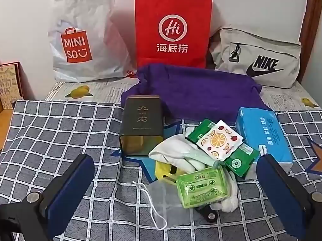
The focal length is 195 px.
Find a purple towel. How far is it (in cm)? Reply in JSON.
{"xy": [198, 91], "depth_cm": 55.3}
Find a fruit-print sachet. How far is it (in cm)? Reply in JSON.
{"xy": [219, 141], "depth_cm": 33.0}
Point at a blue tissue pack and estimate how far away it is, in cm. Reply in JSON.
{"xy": [266, 134], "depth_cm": 34.6}
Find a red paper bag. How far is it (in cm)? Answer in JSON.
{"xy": [173, 26], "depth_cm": 54.9}
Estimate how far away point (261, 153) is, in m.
0.31
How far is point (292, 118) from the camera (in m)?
0.47
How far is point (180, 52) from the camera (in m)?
0.60
